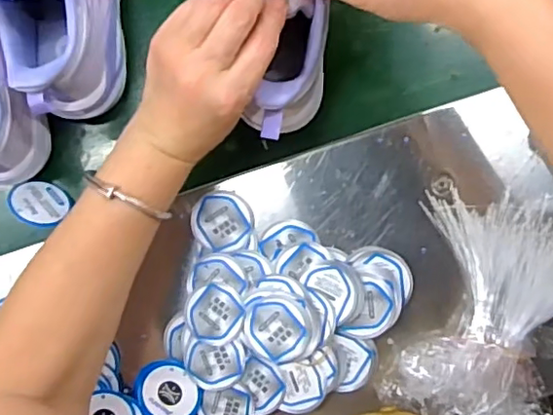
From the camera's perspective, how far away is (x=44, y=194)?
47.9 centimetres

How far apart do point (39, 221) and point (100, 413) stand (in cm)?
15.8

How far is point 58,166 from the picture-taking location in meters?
0.503

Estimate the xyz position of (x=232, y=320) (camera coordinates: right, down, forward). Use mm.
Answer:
(-34, 87, 445)

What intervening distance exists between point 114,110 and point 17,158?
8.9 centimetres

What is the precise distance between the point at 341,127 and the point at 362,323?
16.5 centimetres

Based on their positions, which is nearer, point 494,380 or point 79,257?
point 79,257

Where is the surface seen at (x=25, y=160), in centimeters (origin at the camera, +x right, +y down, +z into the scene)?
(-19.5, -3.6, 45.2)

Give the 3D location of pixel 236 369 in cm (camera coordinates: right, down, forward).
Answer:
(-3.1, 12.5, 44.2)

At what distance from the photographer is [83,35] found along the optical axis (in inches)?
16.66

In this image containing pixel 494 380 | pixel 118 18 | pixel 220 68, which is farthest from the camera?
pixel 118 18

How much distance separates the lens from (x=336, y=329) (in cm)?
43.2

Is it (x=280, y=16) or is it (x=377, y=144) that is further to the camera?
(x=377, y=144)

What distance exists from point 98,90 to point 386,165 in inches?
9.10

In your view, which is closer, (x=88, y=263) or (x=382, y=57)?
(x=88, y=263)

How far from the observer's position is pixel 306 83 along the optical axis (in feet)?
1.335

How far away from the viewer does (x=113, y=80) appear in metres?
0.472

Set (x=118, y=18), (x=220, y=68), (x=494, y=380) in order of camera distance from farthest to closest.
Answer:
(x=118, y=18)
(x=494, y=380)
(x=220, y=68)

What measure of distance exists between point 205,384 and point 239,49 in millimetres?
252

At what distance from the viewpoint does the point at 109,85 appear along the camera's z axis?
0.469 m

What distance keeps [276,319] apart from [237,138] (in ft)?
0.503

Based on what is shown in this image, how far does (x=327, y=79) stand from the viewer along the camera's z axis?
0.480 m

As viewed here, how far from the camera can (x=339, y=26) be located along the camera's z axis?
0.469 metres
